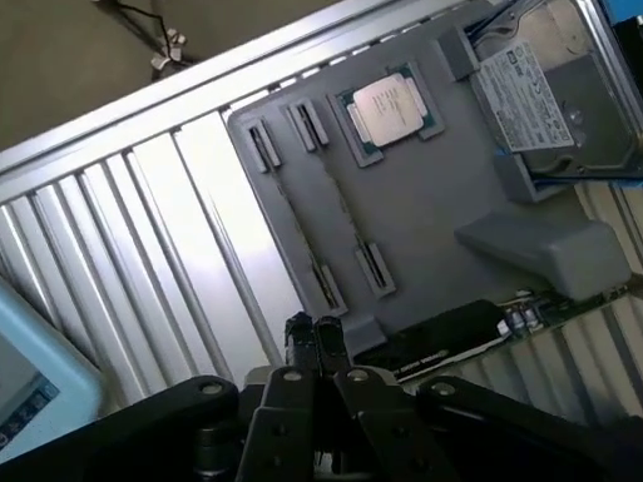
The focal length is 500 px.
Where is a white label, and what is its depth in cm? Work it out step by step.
Position in the image: (517, 90)
Edge pixels: (500, 52), (542, 148)
Size in the image = sqrt((542 - 500)^2 + (148 - 52)^2) = 105 px
True size: about 6.1 cm
Depth = focal length * true size / size in the image = 500 * 6.1 / 105 = 29.0 cm
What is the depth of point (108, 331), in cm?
36.6
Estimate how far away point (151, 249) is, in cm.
36.5
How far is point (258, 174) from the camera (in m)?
0.352
